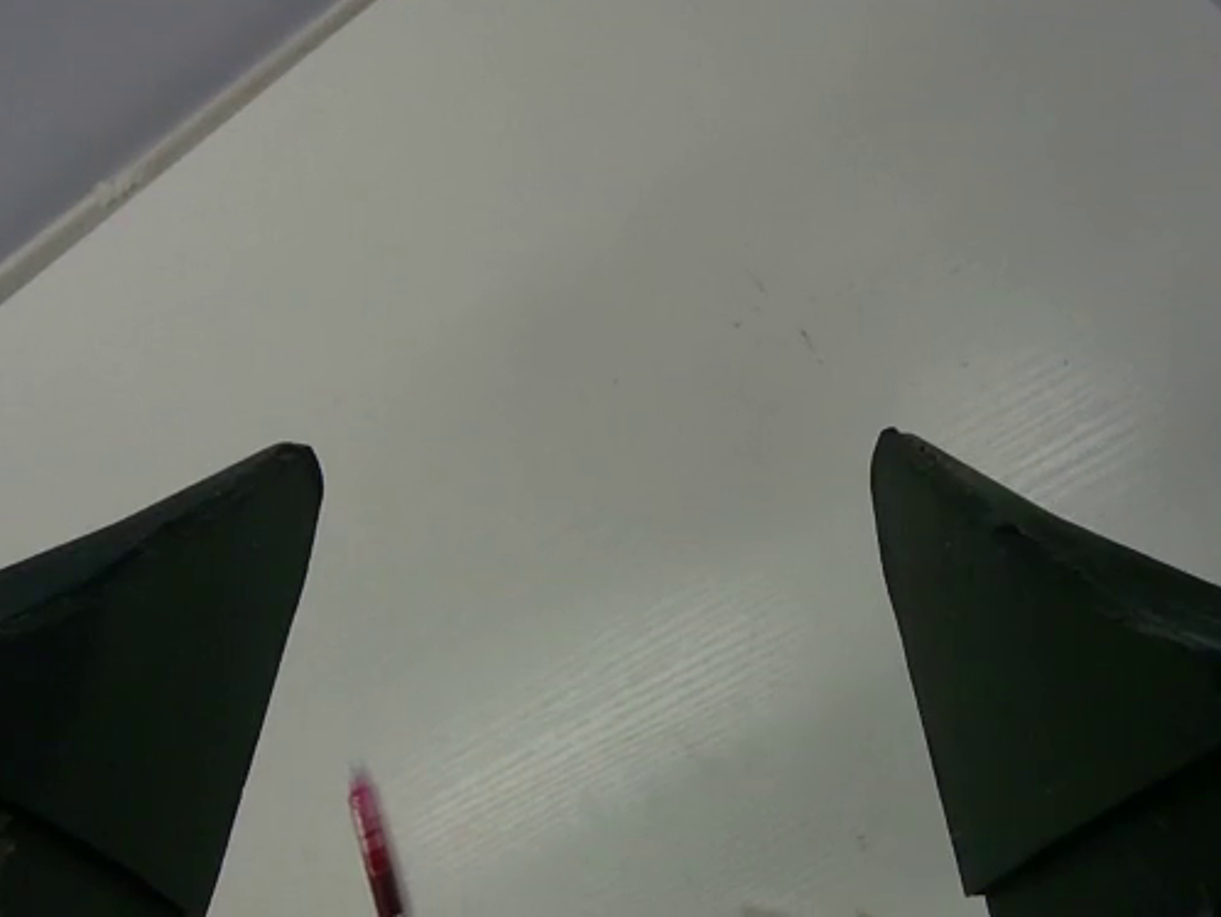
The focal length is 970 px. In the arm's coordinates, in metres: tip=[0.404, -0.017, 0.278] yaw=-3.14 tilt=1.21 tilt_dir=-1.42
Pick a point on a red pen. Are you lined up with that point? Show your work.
Red pen: at (364, 795)
Going straight down, the gripper lands at: (853, 564)
Gap right in the picture ~ -0.215 m
Gap up in the picture ~ -0.091 m
Picture right, in the arm's axes = (cos(yaw), sin(yaw)) = (cos(-3.14), sin(-3.14)) = (-1.000, -0.002)
Picture up, in the arm's axes = (-sin(yaw), cos(yaw)) = (0.002, -1.000)
Move = gap right * picture right + gap up * picture up = -0.215 * (-1.000, -0.002) + (-0.091) * (0.002, -1.000) = (0.215, 0.091) m
Target = tip + move = (0.404, -0.017) + (0.215, 0.091) = (0.619, 0.074) m
Length of the move = sqrt(0.215**2 + 0.091**2) = 0.233 m
Lined up (within 0.02 m)? 0.233 >= 0.02, so no
